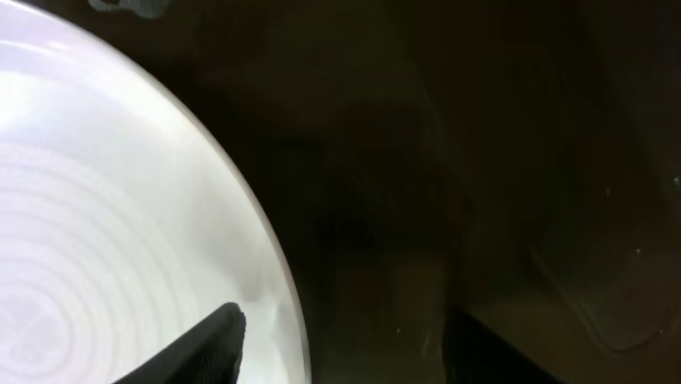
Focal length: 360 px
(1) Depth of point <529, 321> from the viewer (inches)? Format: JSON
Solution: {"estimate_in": 4.3}
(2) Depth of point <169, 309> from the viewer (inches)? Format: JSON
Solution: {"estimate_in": 4.5}
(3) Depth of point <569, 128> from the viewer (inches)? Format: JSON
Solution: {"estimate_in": 4.0}
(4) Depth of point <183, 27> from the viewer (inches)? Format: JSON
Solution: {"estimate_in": 4.1}
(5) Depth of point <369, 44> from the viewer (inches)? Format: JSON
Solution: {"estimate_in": 4.0}
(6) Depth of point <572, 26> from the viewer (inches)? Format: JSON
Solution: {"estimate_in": 3.8}
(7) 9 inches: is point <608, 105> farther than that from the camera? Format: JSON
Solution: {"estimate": false}
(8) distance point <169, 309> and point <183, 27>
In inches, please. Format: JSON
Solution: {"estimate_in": 3.4}
